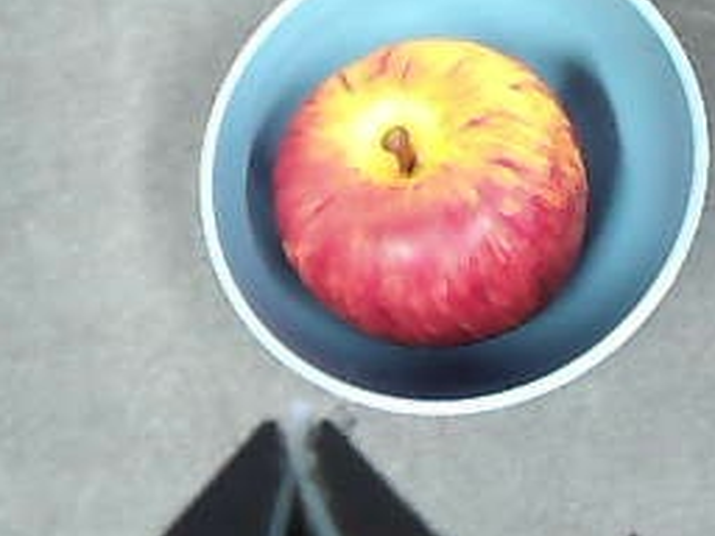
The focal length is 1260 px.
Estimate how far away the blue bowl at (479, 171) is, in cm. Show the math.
Real size ≈ 11.8 cm
Endpoints: (202, 171), (705, 171)
Size in the image = 705 − 202 = 503 px
Depth = focal length × real size ÷ size in the image = 1260 × 11.8 ÷ 503 = 29.6 cm
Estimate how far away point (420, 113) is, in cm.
29.3
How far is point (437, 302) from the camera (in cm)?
28.8
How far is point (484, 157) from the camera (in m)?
0.28
